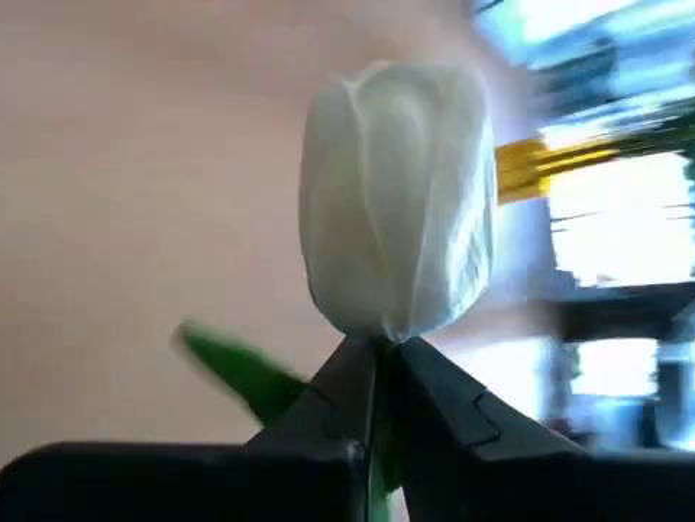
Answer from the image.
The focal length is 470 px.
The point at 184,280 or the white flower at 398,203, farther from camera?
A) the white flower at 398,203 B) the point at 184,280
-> B)
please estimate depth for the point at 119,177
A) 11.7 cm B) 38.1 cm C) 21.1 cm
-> C)
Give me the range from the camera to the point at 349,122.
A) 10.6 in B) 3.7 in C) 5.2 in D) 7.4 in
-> B)
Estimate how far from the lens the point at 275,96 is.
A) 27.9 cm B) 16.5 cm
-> A)
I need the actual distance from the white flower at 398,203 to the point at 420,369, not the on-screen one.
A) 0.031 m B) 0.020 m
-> A)
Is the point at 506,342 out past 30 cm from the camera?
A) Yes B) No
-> A)
